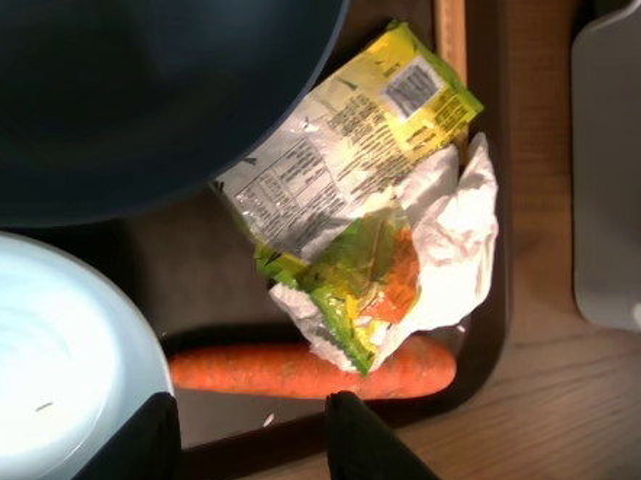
Q1. Sideways, where's the brown serving tray seen at column 173, row 254 compared to the fingertips (cm)? Leave out the unit. Count right as positive.
A1. -3.1

Q2. Tell the distance of the fingers tips to the carrot. Answer in cm. Leave out the unit.
A2. 9.5

Q3. Along the approach direction, how far must the gripper still advance to reach the brown serving tray seen at column 173, row 254 (cm)? Leave out the unit.
A3. 9.9

